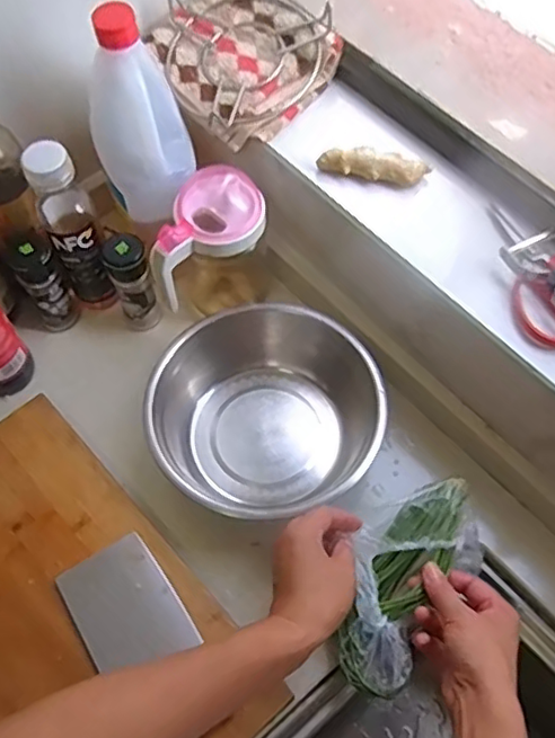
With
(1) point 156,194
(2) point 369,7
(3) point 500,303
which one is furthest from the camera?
(2) point 369,7

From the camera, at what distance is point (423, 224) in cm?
59.5

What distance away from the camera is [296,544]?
47.8 cm

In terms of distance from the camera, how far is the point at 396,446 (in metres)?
0.64

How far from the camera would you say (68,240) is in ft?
2.09

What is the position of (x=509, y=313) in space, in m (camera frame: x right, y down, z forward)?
(0.191, -0.043, 0.546)

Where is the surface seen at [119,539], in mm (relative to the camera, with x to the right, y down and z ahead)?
(-144, 156, 574)

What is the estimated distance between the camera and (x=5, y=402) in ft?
2.20

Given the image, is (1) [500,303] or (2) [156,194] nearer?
(1) [500,303]

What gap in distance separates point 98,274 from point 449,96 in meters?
0.39

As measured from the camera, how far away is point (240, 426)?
2.146ft

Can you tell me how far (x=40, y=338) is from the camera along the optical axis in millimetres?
713

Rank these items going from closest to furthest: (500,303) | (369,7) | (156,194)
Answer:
1. (500,303)
2. (156,194)
3. (369,7)

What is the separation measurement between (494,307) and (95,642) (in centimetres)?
44.1

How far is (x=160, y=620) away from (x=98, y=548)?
8.8 centimetres

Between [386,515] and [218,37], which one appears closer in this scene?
[386,515]

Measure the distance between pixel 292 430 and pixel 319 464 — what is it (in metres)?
0.04

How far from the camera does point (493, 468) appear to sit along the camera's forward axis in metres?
0.64

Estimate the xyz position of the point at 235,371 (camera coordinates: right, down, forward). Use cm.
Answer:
(-4.4, 0.5, 67.6)

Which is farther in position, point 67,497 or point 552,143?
point 552,143

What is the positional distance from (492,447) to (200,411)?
0.29 meters

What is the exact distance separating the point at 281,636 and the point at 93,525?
23.4 cm

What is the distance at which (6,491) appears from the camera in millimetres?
603
